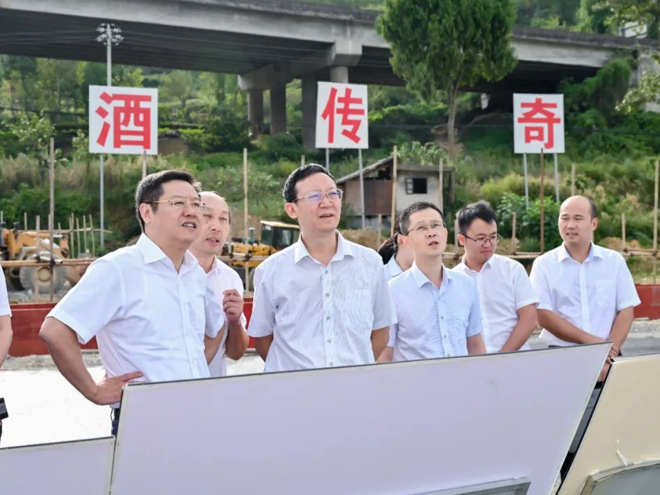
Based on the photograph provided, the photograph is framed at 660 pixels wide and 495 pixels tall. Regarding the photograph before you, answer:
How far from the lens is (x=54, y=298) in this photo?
12.9 m

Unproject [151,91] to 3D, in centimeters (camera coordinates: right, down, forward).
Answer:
(-255, -223, 1185)

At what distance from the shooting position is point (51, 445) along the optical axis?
1.52 m

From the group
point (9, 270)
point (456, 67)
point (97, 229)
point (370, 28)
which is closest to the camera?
point (9, 270)

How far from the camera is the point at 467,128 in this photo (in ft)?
120

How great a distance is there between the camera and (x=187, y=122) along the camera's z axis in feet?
143

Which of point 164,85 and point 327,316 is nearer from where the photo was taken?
point 327,316

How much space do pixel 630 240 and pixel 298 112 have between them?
99.7 feet

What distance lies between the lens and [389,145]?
3343cm

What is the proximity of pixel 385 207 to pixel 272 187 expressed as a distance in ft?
11.6

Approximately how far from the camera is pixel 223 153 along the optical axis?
100.0 ft

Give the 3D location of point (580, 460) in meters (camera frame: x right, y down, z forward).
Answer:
(0.62, 0.53, 2.05)

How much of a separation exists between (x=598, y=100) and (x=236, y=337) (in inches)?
1257

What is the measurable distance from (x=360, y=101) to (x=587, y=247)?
813 centimetres

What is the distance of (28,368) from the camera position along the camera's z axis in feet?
28.8

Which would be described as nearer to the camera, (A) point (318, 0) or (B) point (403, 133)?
(B) point (403, 133)

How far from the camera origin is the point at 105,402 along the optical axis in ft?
8.15

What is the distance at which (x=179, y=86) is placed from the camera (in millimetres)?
57044

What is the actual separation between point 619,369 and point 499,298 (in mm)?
2055

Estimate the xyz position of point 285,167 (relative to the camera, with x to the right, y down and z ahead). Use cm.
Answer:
(-143, -261, 2697)

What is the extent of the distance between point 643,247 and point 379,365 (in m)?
21.0

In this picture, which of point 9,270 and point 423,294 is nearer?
point 423,294

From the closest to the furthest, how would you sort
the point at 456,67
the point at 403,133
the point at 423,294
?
1. the point at 423,294
2. the point at 456,67
3. the point at 403,133
